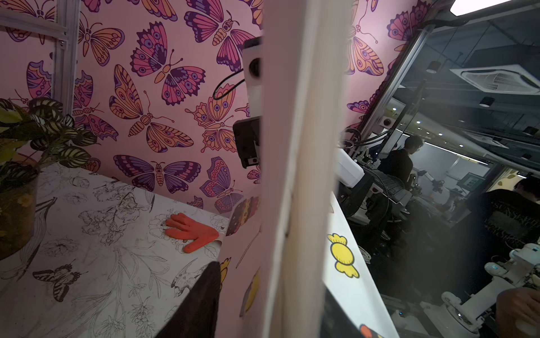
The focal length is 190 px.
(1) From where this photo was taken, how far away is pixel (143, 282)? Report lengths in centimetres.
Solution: Looks like 46.0 centimetres.
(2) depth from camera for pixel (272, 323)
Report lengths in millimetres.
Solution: Roughly 73 millimetres from the viewpoint.
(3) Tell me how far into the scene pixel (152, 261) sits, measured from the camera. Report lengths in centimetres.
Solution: 51.0 centimetres or so.
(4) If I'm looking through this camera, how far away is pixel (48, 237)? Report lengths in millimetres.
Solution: It's roughly 458 millimetres from the lens.
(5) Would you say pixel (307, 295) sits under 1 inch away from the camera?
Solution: No
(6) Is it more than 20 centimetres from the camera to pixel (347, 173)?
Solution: Yes
